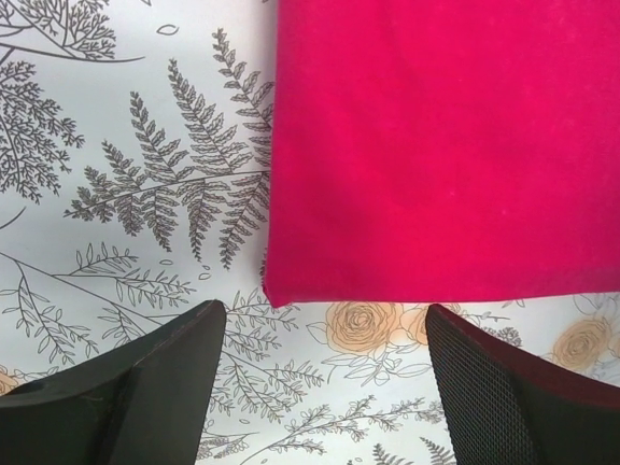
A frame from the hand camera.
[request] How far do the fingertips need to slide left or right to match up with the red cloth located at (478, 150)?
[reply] 0.065 meters right
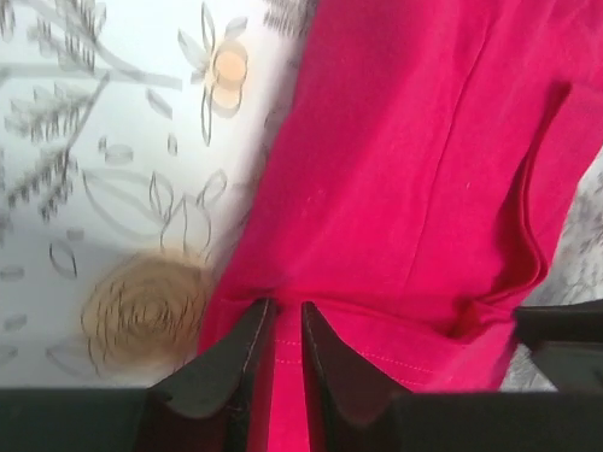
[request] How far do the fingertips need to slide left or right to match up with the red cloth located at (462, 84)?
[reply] 0.066 meters right
